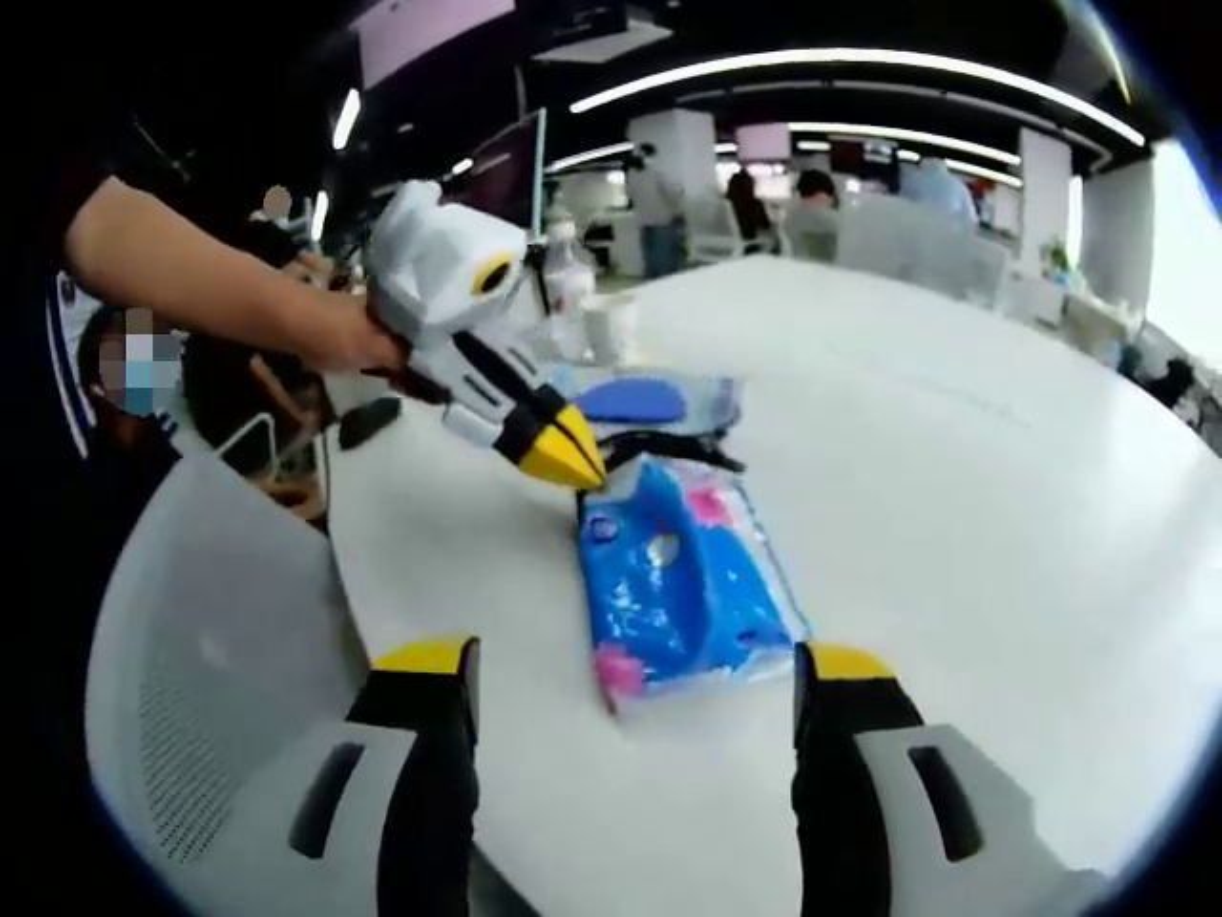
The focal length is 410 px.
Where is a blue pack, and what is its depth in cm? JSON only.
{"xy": [690, 597], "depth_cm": 17.5}
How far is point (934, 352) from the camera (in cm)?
43.8
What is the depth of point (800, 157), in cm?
253.4
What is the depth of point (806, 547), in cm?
23.3
